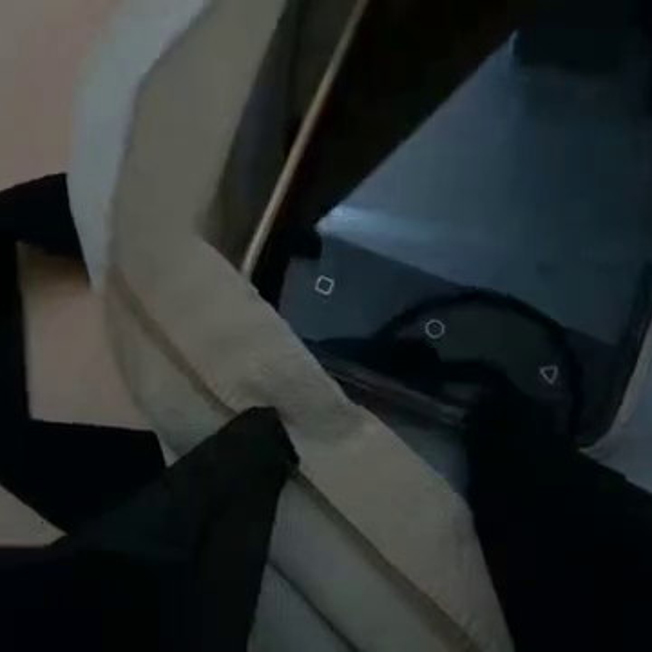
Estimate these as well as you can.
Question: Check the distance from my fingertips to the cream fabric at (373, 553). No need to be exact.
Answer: about 2 cm

